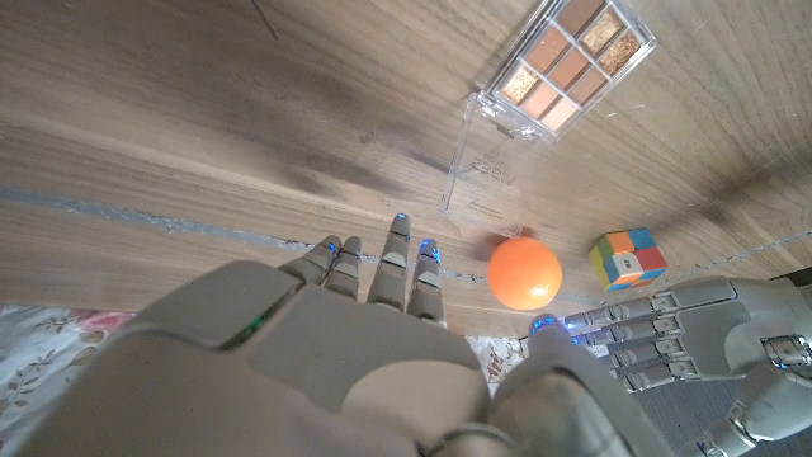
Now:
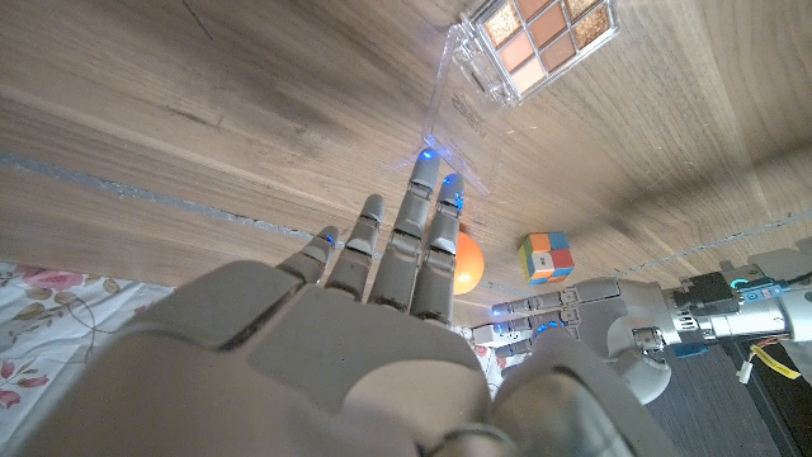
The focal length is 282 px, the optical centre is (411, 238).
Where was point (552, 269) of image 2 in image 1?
[640, 272]
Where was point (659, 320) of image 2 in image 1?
[800, 326]
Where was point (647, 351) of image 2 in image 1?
[788, 364]
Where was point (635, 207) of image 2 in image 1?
[740, 191]
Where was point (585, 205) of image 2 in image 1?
[680, 194]
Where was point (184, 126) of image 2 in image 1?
[239, 147]
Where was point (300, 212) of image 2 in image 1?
[354, 232]
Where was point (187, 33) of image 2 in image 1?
[248, 34]
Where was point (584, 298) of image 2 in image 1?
[685, 304]
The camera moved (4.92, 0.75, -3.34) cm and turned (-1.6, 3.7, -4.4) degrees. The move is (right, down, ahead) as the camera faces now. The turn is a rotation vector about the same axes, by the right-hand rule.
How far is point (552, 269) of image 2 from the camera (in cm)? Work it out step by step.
Match in image 1: (640, 272)
Lens distortion: small
Without the rotation = (640, 272) rotated by (1.6, -3.7, 4.4) degrees = (608, 278)
Disparity in x = 608 - 552 = 56 px
Pixels from centre = 608 - 411 = 197 px
Depth = (focal length * move right - pixels from centre * move ahead) / disparity = (282 * 4.92 - 197 * (-3.34)) / 56 = (1387.44 - (-657.98)) / 56 = 2045.42 / 56 = 36.5 cm
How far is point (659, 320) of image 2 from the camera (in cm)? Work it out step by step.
Match in image 1: (800, 326)
Lens distortion: small
Without the rotation = (800, 326) rotated by (1.6, -3.7, 4.4) degrees = (742, 337)
Disparity in x = 742 - 659 = 83 px
Pixels from centre = 742 - 411 = 331 px
Depth = (focal length * move right - pixels from centre * move ahead) / disparity = (282 * 4.92 - 331 * (-3.34)) / 83 = (1387.44 - (-1105.54)) / 83 = 2492.98 / 83 = 30.0 cm
